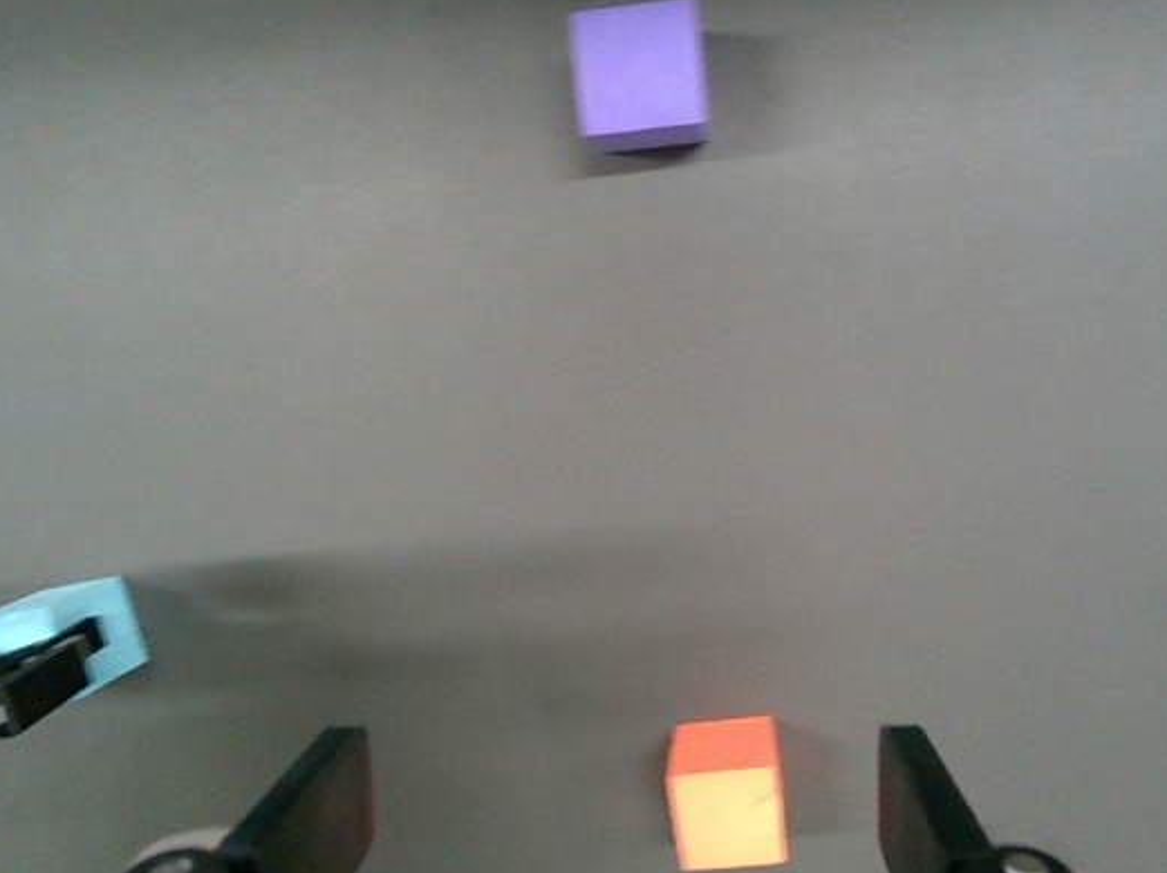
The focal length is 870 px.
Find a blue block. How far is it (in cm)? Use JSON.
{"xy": [39, 616], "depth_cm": 51.6}
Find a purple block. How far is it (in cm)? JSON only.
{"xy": [637, 57], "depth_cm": 42.8}
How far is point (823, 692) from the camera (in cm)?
54.4
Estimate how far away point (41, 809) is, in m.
0.612
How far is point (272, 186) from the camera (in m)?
0.513
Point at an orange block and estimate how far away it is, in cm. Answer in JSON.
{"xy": [726, 777], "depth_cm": 49.7}
